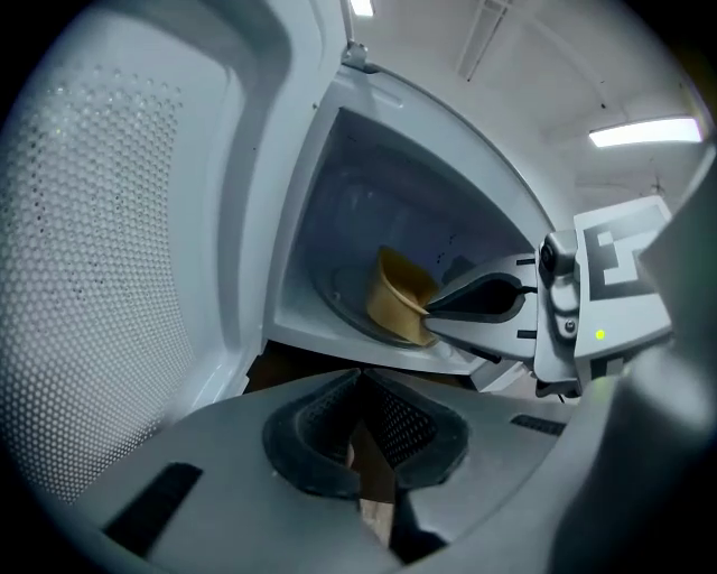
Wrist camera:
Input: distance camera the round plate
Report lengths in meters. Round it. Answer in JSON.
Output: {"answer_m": 0.22}
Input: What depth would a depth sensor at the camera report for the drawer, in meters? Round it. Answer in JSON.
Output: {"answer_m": null}
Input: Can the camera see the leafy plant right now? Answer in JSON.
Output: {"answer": false}
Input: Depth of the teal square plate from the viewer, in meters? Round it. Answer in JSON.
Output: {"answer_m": null}
